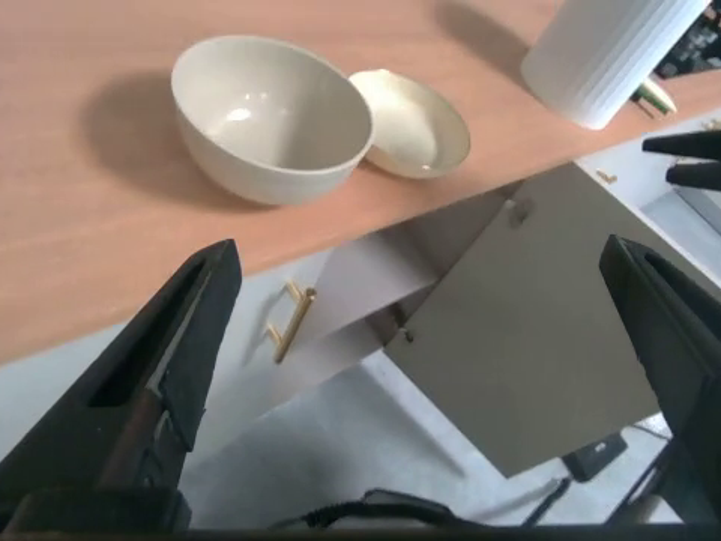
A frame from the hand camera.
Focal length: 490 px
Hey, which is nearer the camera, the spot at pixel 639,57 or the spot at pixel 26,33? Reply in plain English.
The spot at pixel 26,33 is closest.
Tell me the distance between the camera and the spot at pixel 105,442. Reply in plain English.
Approximately 7.2 centimetres.
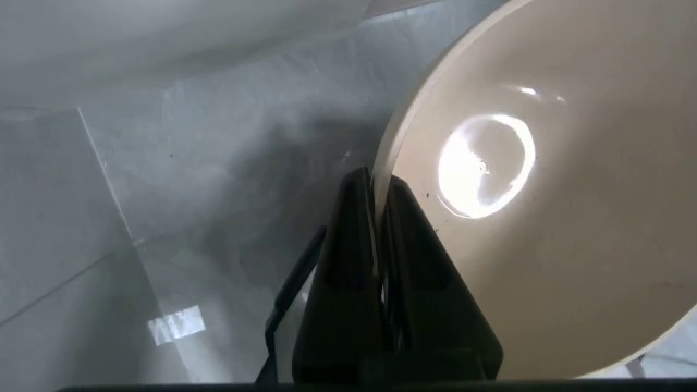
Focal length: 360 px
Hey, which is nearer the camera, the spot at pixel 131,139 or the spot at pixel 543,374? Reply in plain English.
The spot at pixel 543,374 is closest.
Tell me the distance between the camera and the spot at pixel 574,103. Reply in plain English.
Approximately 15.5 centimetres.
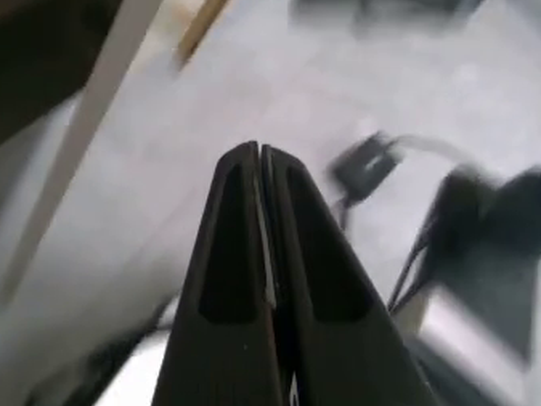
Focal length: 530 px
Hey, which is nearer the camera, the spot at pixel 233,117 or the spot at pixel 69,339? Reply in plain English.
The spot at pixel 69,339 is closest.
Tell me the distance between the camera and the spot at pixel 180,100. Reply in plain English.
Approximately 104.7 centimetres.
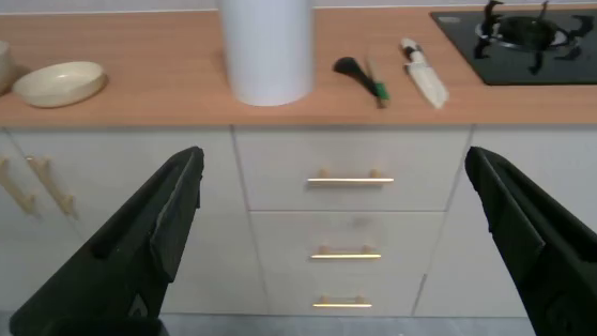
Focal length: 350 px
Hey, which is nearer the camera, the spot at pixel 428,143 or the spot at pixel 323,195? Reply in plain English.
The spot at pixel 428,143 is closest.
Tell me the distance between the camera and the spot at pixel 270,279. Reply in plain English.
Approximately 87.1 centimetres.
